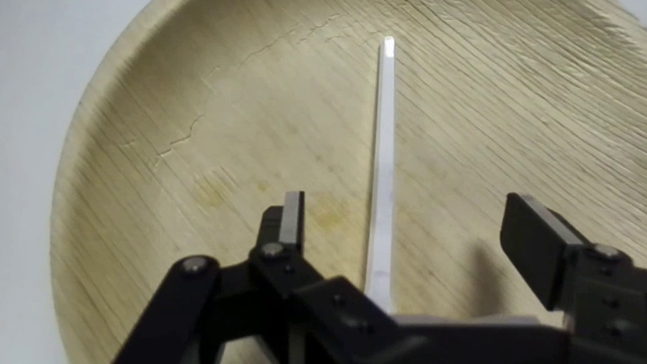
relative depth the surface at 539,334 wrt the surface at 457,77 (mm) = -97
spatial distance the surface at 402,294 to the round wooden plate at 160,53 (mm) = 129
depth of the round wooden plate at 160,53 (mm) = 178
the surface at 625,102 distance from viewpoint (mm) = 186
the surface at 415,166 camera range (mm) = 196
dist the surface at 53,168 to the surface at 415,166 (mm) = 154
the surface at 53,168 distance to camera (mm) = 212
